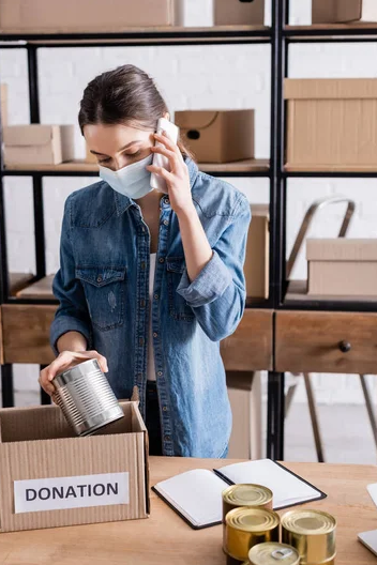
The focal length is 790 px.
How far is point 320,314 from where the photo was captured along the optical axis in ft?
8.54

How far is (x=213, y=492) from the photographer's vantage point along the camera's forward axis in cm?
131

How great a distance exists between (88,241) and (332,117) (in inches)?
43.7

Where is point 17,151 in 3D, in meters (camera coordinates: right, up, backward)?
(-0.59, 0.45, -2.72)

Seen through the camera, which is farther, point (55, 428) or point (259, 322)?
point (259, 322)

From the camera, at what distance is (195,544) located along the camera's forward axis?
1.16 meters

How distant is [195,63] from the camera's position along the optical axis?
3.78 metres

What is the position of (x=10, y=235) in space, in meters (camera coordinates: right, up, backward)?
(-0.90, 0.24, -4.01)

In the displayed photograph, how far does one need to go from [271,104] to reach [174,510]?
1600 millimetres

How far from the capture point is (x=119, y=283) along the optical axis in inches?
67.9

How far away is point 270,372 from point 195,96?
164 cm

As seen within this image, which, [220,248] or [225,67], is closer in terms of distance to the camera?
[220,248]

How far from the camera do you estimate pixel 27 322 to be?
2.75m

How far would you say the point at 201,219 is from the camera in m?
1.67

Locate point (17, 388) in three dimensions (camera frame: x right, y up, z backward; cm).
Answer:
(-91, -56, -420)

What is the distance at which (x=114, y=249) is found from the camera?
173 cm

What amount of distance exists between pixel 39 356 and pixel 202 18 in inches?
74.3

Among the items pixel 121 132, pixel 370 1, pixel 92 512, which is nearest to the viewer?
pixel 92 512

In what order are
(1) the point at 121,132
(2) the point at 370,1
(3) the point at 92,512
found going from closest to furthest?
(3) the point at 92,512, (1) the point at 121,132, (2) the point at 370,1

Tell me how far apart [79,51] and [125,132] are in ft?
7.96

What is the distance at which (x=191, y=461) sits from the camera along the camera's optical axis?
145cm

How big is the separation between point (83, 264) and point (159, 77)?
229 cm

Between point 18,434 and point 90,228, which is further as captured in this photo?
point 90,228
